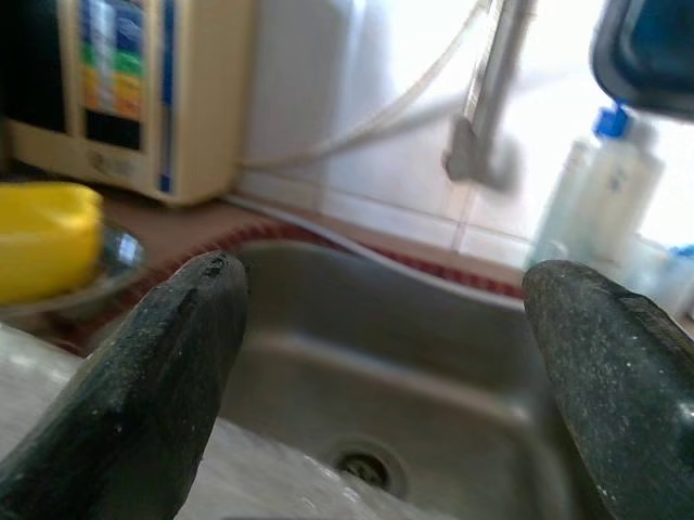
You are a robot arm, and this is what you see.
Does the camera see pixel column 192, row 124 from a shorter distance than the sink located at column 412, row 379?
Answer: yes
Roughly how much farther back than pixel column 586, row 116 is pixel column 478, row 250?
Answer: Looks like 7.3 cm.
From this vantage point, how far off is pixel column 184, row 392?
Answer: Depth: 6.7 cm.
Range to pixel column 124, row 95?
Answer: I'd estimate 42.3 cm.
